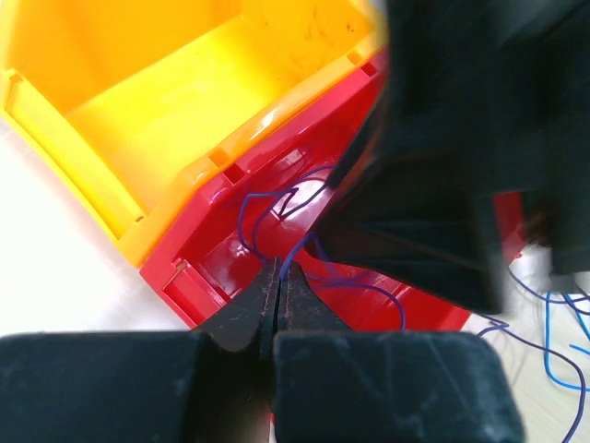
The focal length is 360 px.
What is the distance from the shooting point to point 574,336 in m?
0.25

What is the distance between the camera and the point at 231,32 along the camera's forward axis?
0.25m

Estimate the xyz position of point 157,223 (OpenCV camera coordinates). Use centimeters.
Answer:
(-6.1, -0.1, 15.6)

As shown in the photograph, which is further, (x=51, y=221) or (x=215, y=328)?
(x=51, y=221)

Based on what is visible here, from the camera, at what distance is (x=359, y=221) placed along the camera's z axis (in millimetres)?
120

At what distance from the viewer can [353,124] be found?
0.22 meters

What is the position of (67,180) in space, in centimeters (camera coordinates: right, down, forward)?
(-11.1, -2.2, 17.3)

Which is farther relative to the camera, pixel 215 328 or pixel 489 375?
pixel 215 328

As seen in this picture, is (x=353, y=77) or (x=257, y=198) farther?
(x=257, y=198)

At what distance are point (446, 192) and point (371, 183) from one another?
21mm

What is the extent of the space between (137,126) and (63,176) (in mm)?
63

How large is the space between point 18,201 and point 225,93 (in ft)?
0.45

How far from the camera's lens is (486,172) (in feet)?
0.23

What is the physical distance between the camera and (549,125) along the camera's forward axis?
65mm

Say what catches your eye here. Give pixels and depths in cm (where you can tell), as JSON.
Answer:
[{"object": "blue-purple wire", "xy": [268, 209]}, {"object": "red bin", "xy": [231, 254], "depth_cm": 21.4}]

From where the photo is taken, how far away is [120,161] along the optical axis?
0.702 feet

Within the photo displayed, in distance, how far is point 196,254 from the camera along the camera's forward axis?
0.621 ft

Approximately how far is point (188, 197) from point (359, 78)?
0.10 meters
